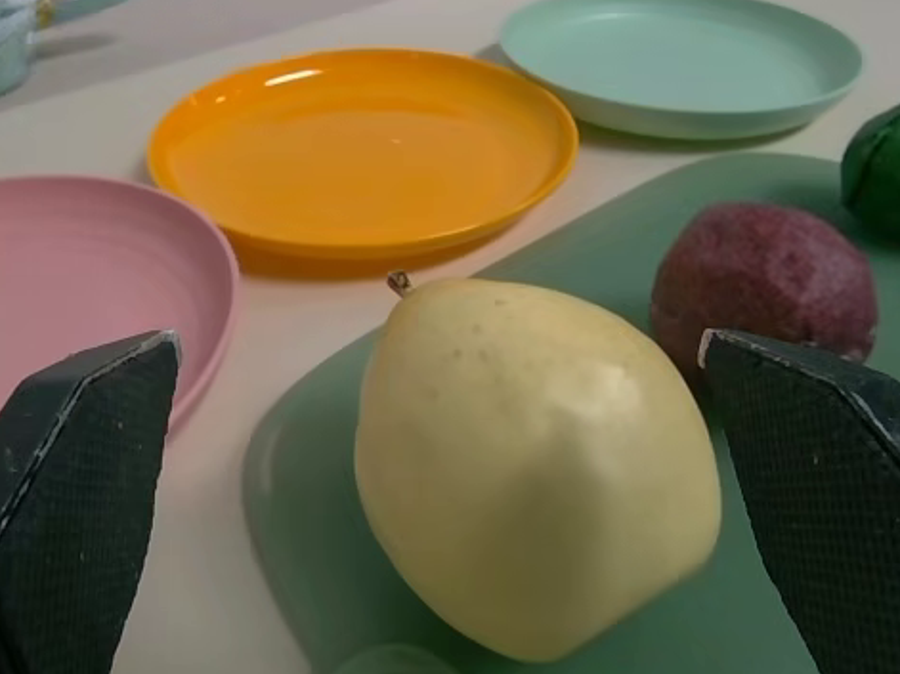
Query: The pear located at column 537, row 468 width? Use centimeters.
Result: 6.9
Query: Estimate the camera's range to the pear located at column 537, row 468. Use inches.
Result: 5.3
